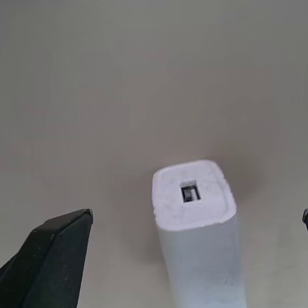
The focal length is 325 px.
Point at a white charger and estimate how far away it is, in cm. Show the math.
Pixel: (199, 248)
Opposite edges: (164, 258), (239, 241)
Apparent size = √((239 - 164)² + (258 - 241)²) = 77 px
True size ≈ 2.3 cm
Distance from the camera = focal length × true size / apparent size = 325 × 2.3 / 77 = 9.7 cm
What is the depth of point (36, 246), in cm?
7.1
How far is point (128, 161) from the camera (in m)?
0.12
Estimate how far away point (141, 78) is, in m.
0.10
